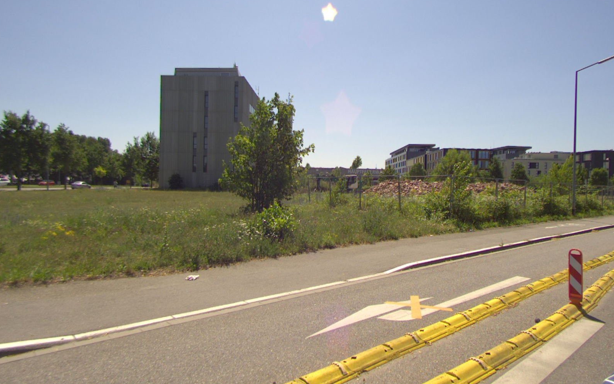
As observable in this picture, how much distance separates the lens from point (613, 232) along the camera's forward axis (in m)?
15.2

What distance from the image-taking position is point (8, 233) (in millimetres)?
9838

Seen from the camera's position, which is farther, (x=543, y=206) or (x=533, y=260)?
(x=543, y=206)

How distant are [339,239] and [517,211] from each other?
12.3m

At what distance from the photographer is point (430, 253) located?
28.4ft

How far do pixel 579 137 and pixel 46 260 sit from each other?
84.5 feet

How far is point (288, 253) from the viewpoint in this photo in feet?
27.5

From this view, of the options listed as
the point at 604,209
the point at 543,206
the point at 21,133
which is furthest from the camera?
the point at 21,133

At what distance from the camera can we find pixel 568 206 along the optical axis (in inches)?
888

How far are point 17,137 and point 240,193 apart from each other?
52325mm

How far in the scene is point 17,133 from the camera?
2076 inches

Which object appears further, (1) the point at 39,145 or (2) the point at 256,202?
(1) the point at 39,145

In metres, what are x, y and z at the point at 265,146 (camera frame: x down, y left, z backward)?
(-2.04, 1.94, -17.85)

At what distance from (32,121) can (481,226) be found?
191 feet

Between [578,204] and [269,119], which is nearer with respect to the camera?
[269,119]

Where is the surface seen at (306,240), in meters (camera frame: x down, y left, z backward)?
(1.08, 0.01, -8.99)

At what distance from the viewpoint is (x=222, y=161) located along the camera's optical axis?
54.9ft

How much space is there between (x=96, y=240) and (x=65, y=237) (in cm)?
114

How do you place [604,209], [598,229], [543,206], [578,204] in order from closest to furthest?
[598,229] < [543,206] < [578,204] < [604,209]

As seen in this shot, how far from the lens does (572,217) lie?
68.6 feet

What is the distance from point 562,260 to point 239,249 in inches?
278

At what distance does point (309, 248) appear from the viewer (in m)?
8.79

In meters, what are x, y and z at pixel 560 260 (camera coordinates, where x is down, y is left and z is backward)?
(1.47, -5.64, -8.48)
